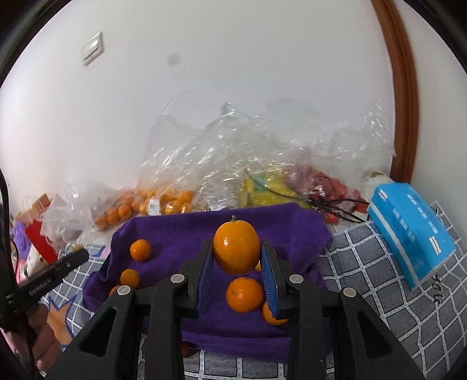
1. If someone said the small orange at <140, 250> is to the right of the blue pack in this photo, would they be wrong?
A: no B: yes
B
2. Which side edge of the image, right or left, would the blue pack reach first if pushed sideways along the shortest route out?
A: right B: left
A
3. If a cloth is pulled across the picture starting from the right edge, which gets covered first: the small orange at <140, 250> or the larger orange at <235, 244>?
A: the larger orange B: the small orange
A
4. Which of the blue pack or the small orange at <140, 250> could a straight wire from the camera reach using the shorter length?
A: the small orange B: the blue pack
B
